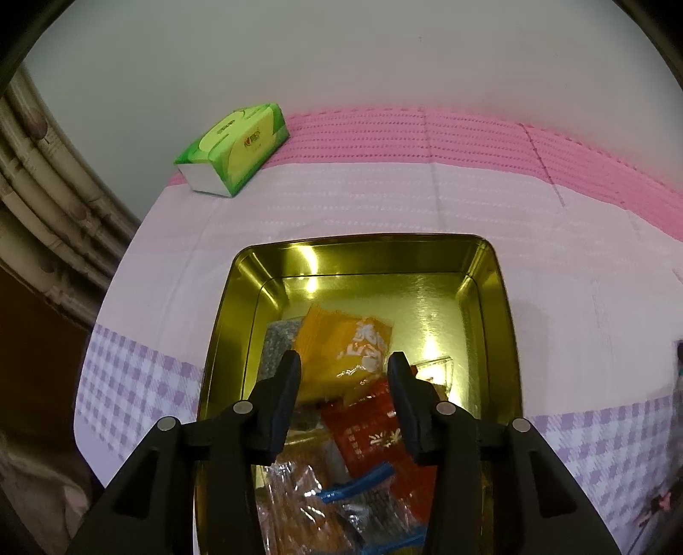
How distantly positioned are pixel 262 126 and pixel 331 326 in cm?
29.9

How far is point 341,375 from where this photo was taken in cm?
12.6

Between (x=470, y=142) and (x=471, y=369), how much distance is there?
283 millimetres

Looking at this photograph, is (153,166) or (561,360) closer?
(561,360)

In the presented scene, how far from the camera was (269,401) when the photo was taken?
80mm

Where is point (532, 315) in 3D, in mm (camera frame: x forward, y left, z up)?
(167, -149, -21)

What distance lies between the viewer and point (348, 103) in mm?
350

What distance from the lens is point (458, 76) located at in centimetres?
26.1

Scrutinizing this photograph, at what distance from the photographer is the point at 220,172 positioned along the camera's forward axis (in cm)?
27.0

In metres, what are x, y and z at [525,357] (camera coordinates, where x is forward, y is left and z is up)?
(0.154, -0.134, -0.050)

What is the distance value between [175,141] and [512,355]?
69.0 centimetres

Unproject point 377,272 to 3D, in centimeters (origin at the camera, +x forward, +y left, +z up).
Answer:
(20.1, -2.7, 1.2)

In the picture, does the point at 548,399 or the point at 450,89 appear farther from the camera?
the point at 450,89

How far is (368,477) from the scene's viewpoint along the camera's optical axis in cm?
10.9

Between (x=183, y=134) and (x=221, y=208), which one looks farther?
(x=183, y=134)

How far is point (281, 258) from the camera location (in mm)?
191

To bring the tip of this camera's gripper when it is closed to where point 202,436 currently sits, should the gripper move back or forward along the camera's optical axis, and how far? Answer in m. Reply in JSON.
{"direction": "back", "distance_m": 0.065}

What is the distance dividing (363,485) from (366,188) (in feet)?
0.84

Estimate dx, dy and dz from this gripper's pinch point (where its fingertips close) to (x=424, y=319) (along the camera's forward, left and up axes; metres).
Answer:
(0.051, -0.059, 0.013)

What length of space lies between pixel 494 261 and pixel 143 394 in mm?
324

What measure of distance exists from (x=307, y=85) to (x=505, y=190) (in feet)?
1.09

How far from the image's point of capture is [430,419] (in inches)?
2.89

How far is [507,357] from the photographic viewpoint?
0.13 m

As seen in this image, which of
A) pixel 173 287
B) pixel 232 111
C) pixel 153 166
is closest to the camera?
pixel 173 287

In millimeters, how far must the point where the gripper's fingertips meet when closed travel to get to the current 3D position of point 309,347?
18

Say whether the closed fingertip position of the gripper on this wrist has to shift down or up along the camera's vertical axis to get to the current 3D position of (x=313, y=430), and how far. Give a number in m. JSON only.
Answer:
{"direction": "down", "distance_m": 0.050}

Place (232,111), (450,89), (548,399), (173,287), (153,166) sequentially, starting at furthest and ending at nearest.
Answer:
1. (153,166)
2. (232,111)
3. (450,89)
4. (173,287)
5. (548,399)
